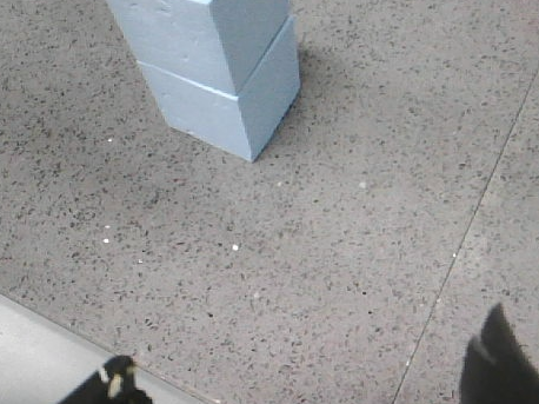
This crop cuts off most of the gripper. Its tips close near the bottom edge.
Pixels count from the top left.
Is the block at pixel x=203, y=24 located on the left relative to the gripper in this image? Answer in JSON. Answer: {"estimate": true}
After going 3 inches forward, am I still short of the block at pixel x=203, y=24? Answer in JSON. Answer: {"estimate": true}
